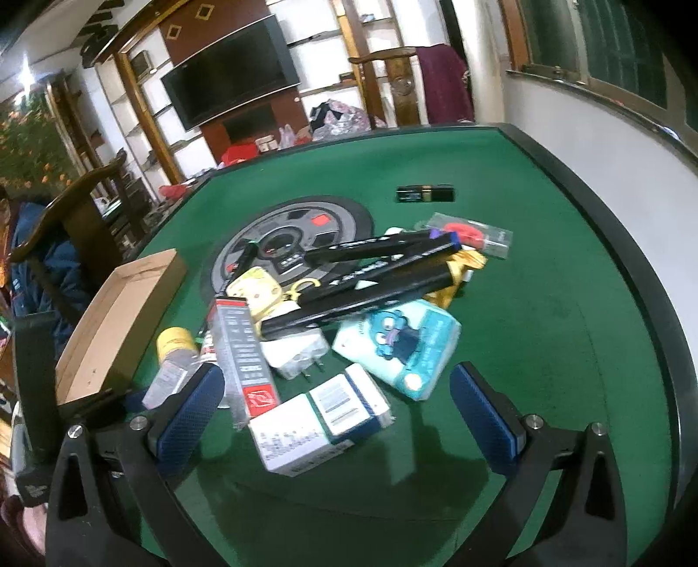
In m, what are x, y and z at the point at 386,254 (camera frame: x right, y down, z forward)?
(0.041, -0.027, 0.214)

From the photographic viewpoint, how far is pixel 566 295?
17.2 cm

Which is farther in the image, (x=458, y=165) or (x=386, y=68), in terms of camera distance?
(x=386, y=68)

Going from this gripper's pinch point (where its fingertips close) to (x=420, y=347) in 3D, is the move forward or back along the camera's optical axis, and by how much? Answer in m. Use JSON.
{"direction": "forward", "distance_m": 0.023}

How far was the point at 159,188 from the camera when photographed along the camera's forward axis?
2233 mm

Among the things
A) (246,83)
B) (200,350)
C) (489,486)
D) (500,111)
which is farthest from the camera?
(246,83)

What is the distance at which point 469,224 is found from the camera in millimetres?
254

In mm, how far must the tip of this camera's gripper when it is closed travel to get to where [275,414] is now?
57

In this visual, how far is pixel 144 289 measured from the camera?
13.97 inches

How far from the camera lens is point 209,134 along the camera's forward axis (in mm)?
2048

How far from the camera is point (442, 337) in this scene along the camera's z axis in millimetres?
150

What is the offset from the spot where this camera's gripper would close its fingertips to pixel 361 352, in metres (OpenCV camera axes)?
(0.016, 0.006, 0.047)

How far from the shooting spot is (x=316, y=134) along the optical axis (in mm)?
1733

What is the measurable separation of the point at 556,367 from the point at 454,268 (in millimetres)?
109

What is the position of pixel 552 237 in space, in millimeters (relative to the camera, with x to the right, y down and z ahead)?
(235, -55, 220)

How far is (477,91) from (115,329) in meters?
1.951

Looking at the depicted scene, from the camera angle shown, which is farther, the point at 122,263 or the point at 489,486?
the point at 122,263

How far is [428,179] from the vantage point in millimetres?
357

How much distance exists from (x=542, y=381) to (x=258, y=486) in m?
0.208

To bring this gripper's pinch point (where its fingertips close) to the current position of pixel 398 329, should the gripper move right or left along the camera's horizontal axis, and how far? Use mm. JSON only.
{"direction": "right", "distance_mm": 38}

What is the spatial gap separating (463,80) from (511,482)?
1259mm

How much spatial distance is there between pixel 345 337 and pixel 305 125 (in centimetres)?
223.3

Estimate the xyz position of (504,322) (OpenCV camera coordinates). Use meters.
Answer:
(0.131, 0.027, 0.179)

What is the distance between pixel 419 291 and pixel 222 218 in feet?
1.340

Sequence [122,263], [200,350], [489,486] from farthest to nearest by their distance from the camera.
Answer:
[122,263] → [200,350] → [489,486]

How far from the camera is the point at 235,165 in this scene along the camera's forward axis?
0.708 meters
